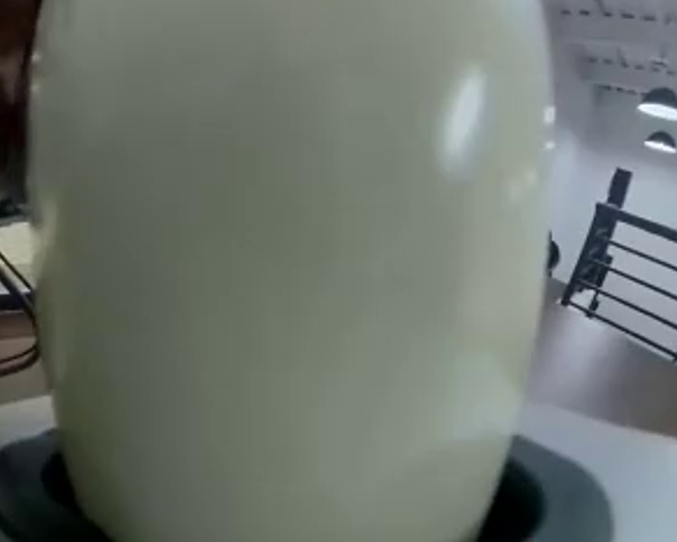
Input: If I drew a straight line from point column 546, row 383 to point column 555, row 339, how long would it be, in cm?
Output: ~20.1 cm.
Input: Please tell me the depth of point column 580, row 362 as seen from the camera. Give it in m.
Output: ~0.685 m.
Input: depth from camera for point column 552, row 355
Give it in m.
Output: ~0.690 m.
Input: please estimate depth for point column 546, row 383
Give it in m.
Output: ~0.599 m.
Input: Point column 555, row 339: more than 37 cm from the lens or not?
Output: Yes.
